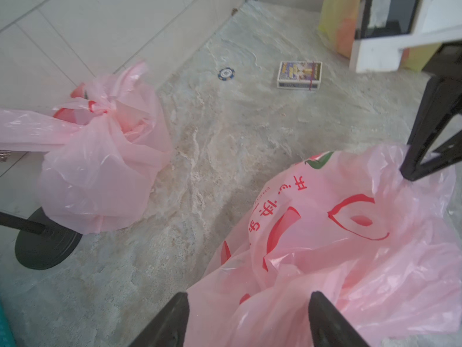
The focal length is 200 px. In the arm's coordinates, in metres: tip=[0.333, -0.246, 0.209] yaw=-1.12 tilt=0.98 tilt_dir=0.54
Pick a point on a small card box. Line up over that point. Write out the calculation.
Small card box: pixel (300, 74)
Going straight down, the gripper lands at: (269, 299)
Offset right in the picture ≈ 0.083 m
Offset up in the picture ≈ 0.392 m
Picture right, in the arm's axes = (cos(yaw), sin(yaw)) = (cos(-1.12), sin(-1.12)) = (0.436, -0.900)
Picture up, in the arm's axes = (-sin(yaw), cos(yaw)) = (0.900, 0.436)
Move = offset right × picture right + offset up × picture up = 0.083 × (0.436, -0.900) + 0.392 × (0.900, 0.436) = (0.389, 0.096) m
New position = tip + move = (0.333, -0.246) + (0.389, 0.096) = (0.722, -0.150) m
Length of the move = √(0.389² + 0.096²) = 0.401 m
Lined up before the move (within 0.02 m)? 0.401 ≥ 0.02, so no
